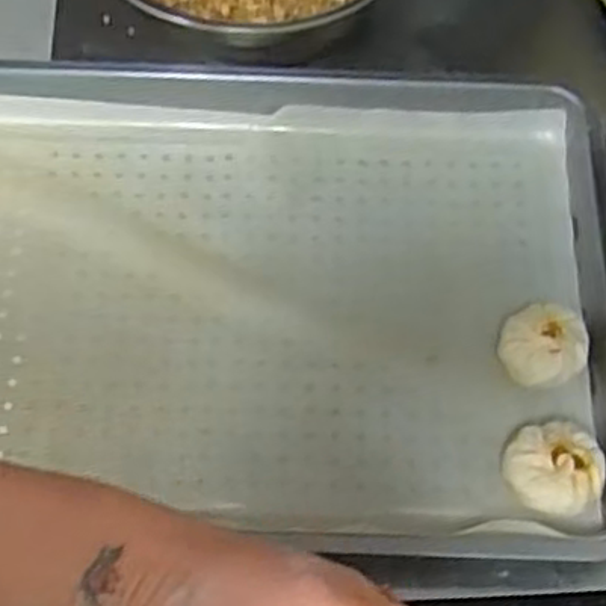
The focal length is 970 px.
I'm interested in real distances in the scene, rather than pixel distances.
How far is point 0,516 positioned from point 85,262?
0.403 metres

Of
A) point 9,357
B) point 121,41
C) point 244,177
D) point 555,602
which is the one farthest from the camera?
point 121,41

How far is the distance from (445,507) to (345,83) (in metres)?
0.355

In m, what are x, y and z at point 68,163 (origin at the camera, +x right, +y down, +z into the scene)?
(-0.187, -0.109, 0.793)

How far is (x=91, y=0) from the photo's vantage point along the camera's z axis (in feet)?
2.867

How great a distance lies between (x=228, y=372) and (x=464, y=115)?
28.8cm

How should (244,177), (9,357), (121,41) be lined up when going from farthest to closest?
(121,41)
(244,177)
(9,357)

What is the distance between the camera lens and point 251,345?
2.296 feet

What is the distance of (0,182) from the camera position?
0.787 m

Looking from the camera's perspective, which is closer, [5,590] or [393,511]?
[5,590]

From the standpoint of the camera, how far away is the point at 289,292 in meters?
0.731

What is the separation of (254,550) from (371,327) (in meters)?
0.362

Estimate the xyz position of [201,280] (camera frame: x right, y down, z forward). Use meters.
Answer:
(-0.076, -0.016, 0.735)

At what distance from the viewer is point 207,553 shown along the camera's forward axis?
0.363m

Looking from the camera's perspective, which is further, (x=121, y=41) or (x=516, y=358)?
(x=121, y=41)

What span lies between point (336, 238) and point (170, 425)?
0.207m

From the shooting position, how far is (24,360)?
0.696 meters

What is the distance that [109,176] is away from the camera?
0.791 meters

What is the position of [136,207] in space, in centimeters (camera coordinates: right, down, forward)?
(-13.0, -7.3, 77.6)

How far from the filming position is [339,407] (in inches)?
26.51

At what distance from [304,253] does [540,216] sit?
18.6 centimetres

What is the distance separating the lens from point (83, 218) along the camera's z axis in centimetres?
76.8
